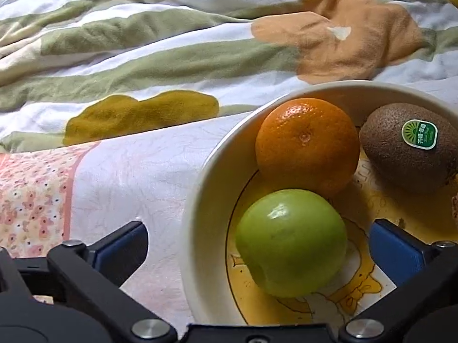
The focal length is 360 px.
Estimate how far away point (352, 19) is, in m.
0.581
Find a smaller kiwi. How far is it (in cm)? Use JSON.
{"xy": [415, 170], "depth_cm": 18.9}
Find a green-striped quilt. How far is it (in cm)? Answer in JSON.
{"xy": [210, 14], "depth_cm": 64.1}
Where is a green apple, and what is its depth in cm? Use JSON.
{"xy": [291, 238], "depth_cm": 15.7}
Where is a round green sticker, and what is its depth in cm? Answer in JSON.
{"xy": [418, 132], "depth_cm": 19.1}
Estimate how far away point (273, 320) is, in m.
0.178
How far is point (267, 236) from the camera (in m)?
0.160
